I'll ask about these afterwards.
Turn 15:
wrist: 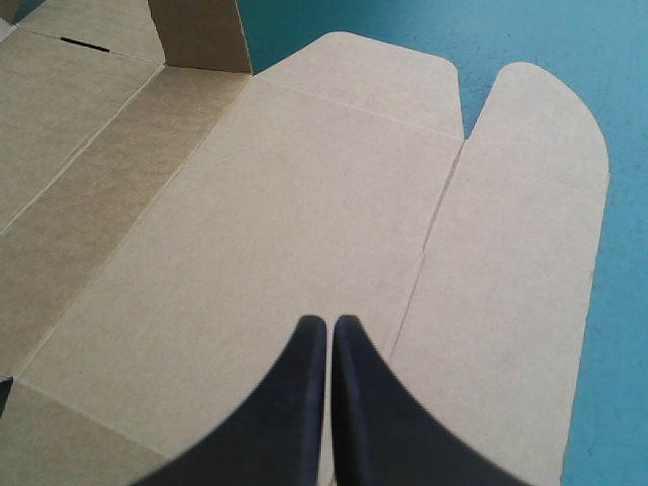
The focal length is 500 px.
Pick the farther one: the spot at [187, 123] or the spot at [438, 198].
the spot at [187, 123]
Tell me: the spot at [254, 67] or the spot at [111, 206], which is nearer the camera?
the spot at [111, 206]
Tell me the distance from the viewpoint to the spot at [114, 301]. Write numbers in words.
thirty-one centimetres
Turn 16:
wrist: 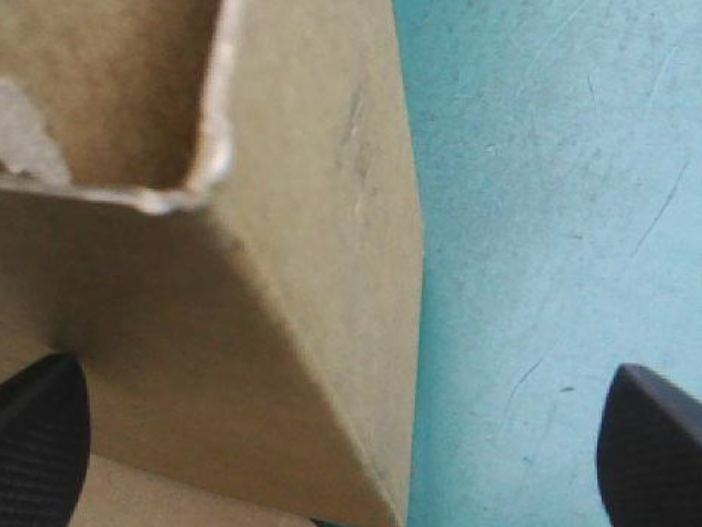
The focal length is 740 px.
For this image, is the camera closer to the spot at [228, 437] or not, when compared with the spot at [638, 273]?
yes
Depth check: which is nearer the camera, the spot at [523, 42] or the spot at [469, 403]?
the spot at [469, 403]
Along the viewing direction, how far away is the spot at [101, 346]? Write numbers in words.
twelve centimetres
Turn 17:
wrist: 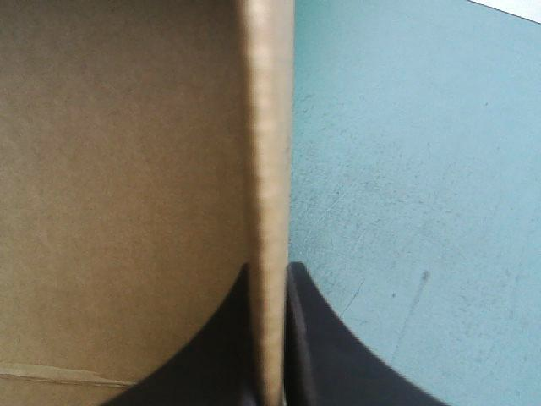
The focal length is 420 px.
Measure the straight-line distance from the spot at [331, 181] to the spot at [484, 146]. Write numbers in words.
eighteen centimetres
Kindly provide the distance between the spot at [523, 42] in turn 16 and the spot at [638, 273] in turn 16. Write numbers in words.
eleven centimetres
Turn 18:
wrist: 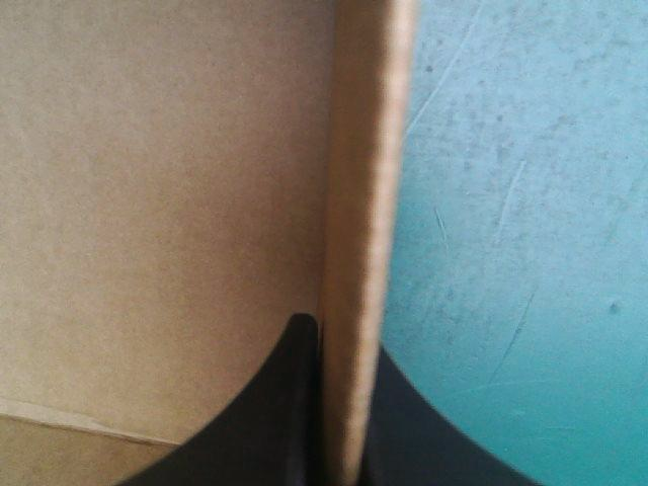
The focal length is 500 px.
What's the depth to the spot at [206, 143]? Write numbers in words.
eighteen centimetres
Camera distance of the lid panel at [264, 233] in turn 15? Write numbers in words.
thirty-four centimetres
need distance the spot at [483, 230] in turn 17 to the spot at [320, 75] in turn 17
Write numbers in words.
twenty-five centimetres
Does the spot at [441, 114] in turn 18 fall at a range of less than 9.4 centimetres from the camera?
no
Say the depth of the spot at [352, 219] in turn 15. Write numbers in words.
thirty-five centimetres
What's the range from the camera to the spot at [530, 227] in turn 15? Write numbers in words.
thirty-four centimetres
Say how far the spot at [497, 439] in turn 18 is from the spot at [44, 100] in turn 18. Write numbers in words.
twenty-two centimetres
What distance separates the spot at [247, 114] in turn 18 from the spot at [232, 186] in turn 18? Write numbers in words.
three centimetres
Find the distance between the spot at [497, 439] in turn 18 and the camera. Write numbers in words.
twenty-one centimetres
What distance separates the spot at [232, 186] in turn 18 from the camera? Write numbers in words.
eighteen centimetres
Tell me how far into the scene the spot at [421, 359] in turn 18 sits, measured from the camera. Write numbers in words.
twenty centimetres
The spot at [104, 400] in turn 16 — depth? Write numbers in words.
sixteen centimetres
